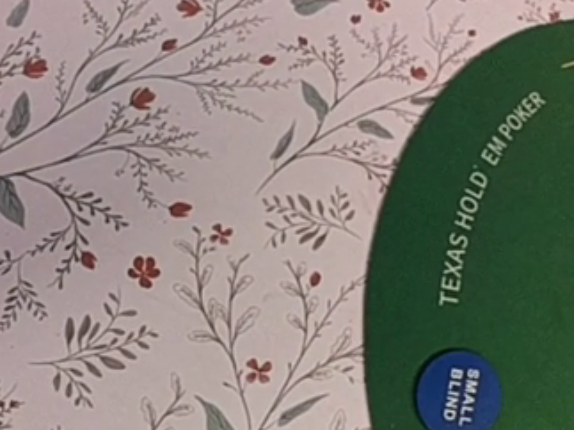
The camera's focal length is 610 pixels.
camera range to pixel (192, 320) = 306 mm
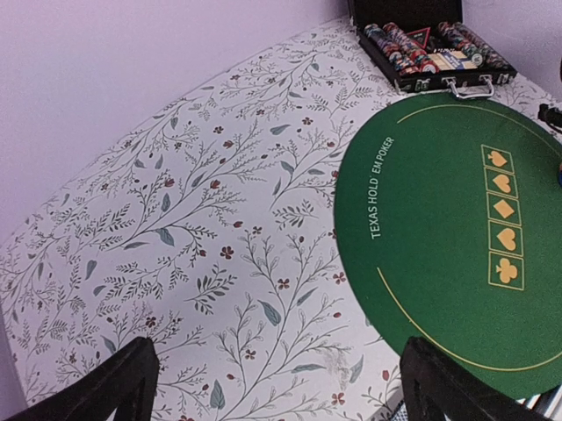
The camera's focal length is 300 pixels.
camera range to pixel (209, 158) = 434 mm
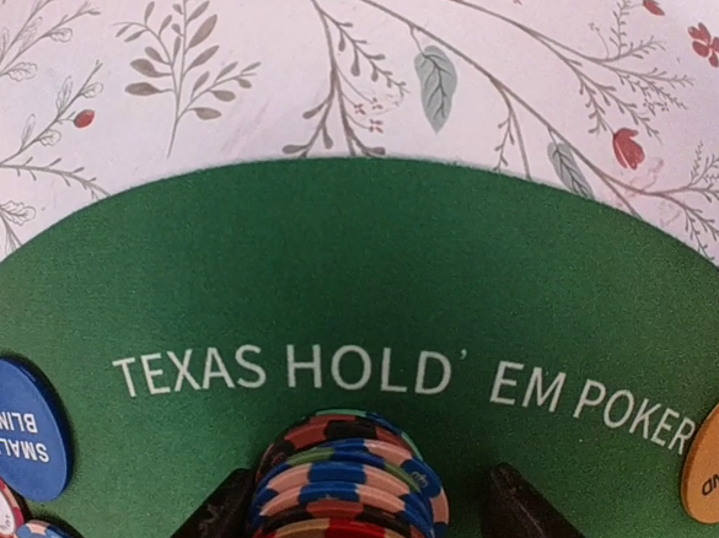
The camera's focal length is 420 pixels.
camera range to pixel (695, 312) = 90 mm
